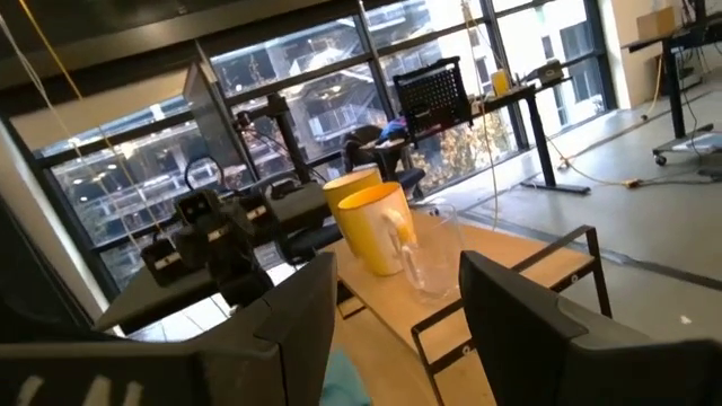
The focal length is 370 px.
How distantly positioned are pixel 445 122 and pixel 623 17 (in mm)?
3657

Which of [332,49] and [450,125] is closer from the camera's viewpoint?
[450,125]

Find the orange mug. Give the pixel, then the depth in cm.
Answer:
[378, 230], 44.3 cm

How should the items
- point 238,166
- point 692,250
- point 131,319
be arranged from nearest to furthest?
point 131,319
point 238,166
point 692,250

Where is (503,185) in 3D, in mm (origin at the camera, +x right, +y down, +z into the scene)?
(1428, -187, 3861)

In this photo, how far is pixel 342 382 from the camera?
1.652 ft

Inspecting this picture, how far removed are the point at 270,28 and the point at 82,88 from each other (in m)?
1.70

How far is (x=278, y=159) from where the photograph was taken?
332.2cm

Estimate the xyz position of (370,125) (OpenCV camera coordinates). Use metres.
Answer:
(0.022, -0.786, 3.716)

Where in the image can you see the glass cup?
(434, 258)

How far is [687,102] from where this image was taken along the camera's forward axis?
398.4 centimetres

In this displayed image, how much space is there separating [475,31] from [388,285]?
15.141ft

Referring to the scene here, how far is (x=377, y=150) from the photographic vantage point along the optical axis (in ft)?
8.95

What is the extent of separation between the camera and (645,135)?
381.6 cm

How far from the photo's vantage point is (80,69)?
303.0cm

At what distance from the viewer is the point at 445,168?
4256mm

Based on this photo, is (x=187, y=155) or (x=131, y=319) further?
(x=187, y=155)

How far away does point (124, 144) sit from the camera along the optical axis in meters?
3.25

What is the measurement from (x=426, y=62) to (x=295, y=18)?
1529 millimetres
